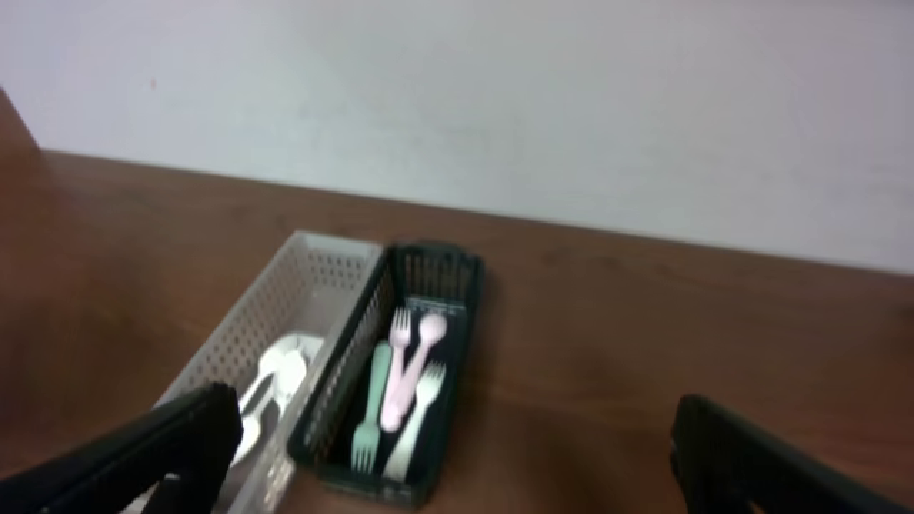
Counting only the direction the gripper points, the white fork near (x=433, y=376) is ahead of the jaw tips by 349mm.
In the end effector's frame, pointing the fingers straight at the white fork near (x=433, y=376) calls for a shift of 24mm to the left and 272mm down.
